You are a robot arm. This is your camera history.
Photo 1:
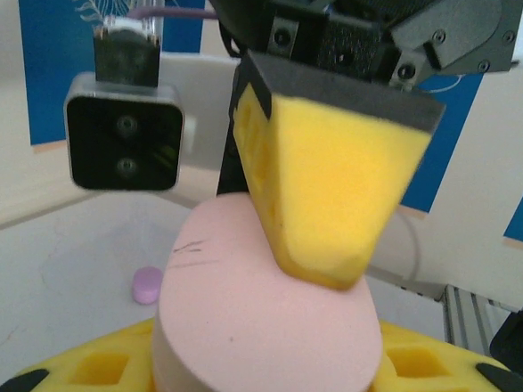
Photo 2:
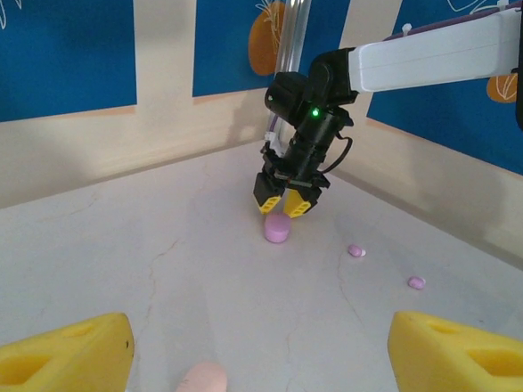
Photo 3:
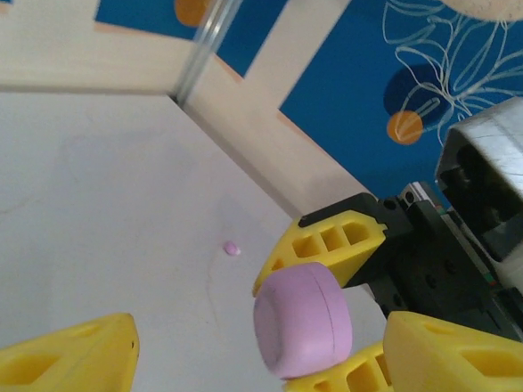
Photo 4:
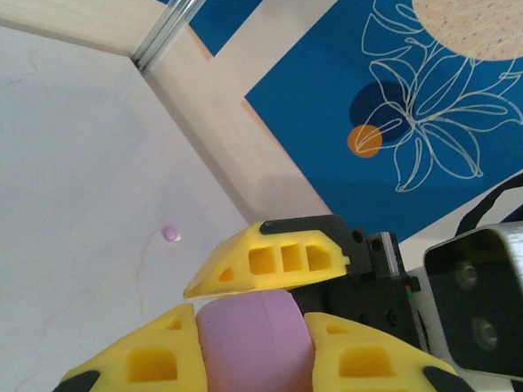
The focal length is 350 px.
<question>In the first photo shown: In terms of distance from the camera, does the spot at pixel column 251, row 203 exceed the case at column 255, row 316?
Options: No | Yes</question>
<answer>Yes</answer>
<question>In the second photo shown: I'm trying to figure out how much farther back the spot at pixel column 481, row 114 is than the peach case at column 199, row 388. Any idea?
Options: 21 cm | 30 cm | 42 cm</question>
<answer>30 cm</answer>
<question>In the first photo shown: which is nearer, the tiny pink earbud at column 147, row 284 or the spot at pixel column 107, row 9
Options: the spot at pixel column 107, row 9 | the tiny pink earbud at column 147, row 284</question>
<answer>the tiny pink earbud at column 147, row 284</answer>
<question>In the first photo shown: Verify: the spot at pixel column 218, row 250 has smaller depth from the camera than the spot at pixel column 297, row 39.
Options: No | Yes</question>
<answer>Yes</answer>
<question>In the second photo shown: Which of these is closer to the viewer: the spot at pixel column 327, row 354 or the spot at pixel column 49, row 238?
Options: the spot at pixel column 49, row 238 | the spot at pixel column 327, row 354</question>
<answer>the spot at pixel column 327, row 354</answer>
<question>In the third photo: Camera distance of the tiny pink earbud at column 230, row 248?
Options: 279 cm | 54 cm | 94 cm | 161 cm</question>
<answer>54 cm</answer>
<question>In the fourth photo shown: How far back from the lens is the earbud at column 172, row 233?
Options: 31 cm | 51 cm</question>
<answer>51 cm</answer>
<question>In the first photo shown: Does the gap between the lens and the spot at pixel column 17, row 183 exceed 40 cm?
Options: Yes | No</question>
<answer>Yes</answer>
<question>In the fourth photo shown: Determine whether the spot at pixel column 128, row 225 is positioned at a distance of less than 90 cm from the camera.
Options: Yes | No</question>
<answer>Yes</answer>
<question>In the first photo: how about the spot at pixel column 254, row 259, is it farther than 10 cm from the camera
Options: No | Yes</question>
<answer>No</answer>
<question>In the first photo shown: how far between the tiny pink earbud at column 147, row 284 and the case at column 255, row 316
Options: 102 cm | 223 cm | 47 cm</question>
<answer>47 cm</answer>
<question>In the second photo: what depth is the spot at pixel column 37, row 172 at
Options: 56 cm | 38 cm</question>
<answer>56 cm</answer>
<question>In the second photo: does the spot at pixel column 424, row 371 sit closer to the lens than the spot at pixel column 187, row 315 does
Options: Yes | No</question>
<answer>Yes</answer>
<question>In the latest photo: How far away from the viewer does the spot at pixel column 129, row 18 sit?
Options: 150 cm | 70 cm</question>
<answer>70 cm</answer>
